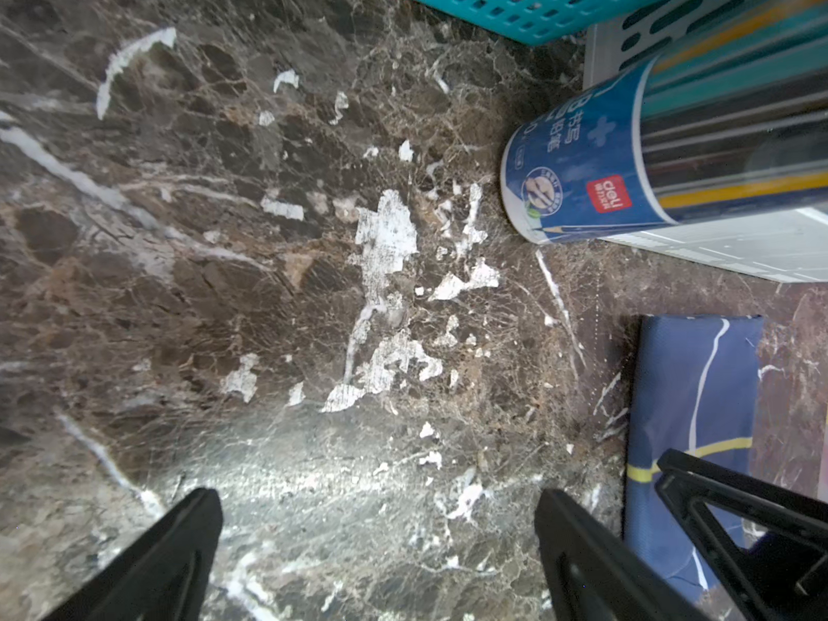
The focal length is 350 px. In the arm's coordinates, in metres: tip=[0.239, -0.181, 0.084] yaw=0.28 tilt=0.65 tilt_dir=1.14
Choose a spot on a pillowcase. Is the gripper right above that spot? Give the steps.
Pillowcase: at (694, 386)
Going straight down, the gripper lands at: (309, 428)
Error right in the picture ≈ 0.289 m
Error up in the picture ≈ -0.004 m
Picture right, in the arm's axes = (cos(yaw), sin(yaw)) = (cos(0.28), sin(0.28)) = (0.961, 0.276)
Picture up, in the arm's axes = (-sin(yaw), cos(yaw)) = (-0.276, 0.961)
Move = error right × picture right + error up × picture up = 0.289 × (0.961, 0.276) + (-0.004) × (-0.276, 0.961) = (0.279, 0.076) m
New position = tip + move = (0.239, -0.181) + (0.279, 0.076) = (0.518, -0.105) m
Length of the move = √(0.279² + 0.076²) = 0.289 m
Lined up (within 0.02 m)? 0.289 ≥ 0.02, so no
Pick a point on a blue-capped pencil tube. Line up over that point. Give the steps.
Blue-capped pencil tube: at (646, 150)
Going straight down, the gripper lands at: (309, 428)
Error right in the picture ≈ 0.103 m
Error up in the picture ≈ 0.105 m
Picture right, in the arm's axes = (cos(yaw), sin(yaw)) = (cos(0.28), sin(0.28)) = (0.961, 0.276)
Picture up, in the arm's axes = (-sin(yaw), cos(yaw)) = (-0.276, 0.961)
Move = error right × picture right + error up × picture up = 0.103 × (0.961, 0.276) + 0.105 × (-0.276, 0.961) = (0.070, 0.129) m
New position = tip + move = (0.239, -0.181) + (0.070, 0.129) = (0.309, -0.052) m
Length of the move = √(0.070² + 0.129²) = 0.147 m
Lined up before the move (within 0.02 m)? 0.147 ≥ 0.02, so no
